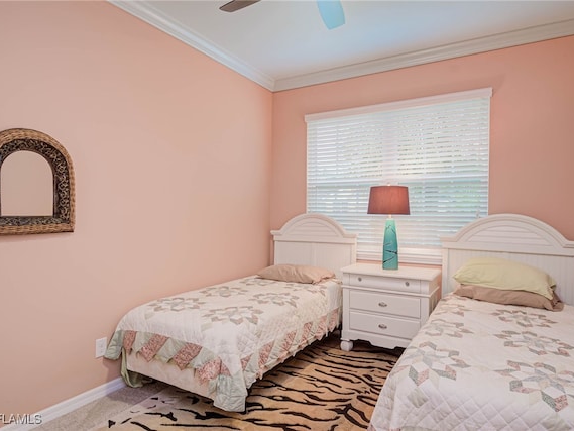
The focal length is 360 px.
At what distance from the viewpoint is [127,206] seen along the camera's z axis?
2.55 meters

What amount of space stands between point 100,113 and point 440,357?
2.43m

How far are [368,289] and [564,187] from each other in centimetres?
170

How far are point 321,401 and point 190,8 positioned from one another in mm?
2845

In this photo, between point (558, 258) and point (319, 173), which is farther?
point (319, 173)

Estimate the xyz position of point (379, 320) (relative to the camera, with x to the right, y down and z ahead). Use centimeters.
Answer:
(77, 86, 294)

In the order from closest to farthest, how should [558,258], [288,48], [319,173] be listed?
1. [558,258]
2. [288,48]
3. [319,173]

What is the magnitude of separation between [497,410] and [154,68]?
2.91 meters

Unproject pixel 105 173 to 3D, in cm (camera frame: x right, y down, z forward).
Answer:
(-120, -28, 240)

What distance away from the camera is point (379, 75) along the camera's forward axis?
11.5 feet

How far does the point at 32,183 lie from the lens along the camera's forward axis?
2.02 meters

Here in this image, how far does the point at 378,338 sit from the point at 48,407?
2289 millimetres

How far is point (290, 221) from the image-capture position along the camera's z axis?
3.90 m

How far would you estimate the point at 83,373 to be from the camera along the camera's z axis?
2.29 meters

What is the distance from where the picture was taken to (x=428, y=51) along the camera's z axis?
3200mm

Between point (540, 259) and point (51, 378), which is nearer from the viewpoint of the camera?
point (51, 378)

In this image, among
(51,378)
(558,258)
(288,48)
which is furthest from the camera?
(288,48)

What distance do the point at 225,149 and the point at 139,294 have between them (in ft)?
5.02

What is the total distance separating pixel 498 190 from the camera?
2.97 metres

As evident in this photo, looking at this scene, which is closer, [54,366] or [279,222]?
[54,366]

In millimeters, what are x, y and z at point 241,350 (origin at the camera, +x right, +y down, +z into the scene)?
(-257, 770, 2051)

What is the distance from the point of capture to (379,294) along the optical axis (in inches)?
117

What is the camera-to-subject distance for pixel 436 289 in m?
2.98
